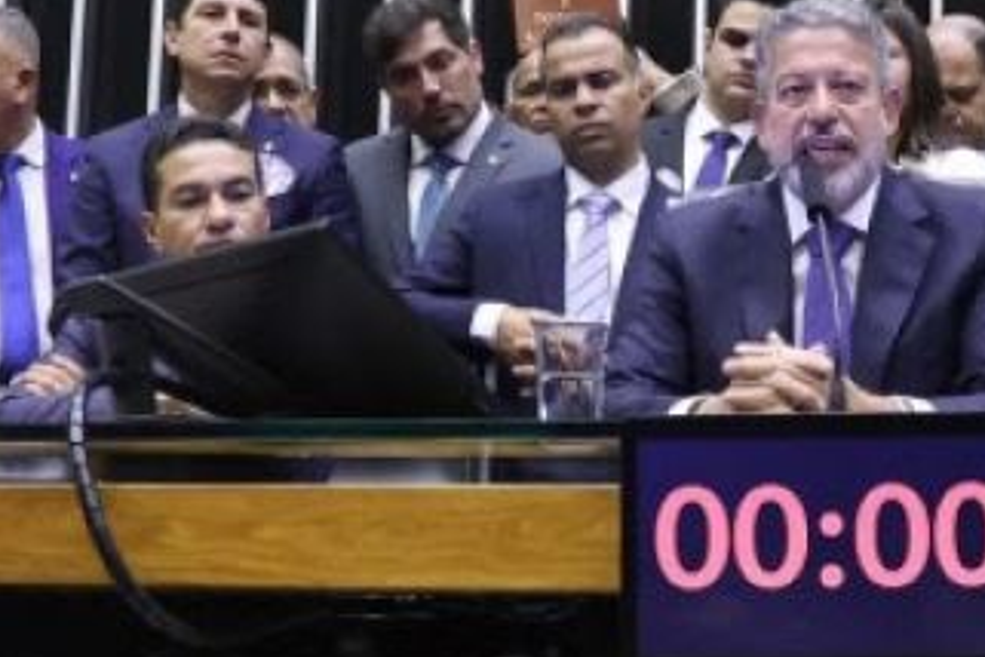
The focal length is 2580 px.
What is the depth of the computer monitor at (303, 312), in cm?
205.9
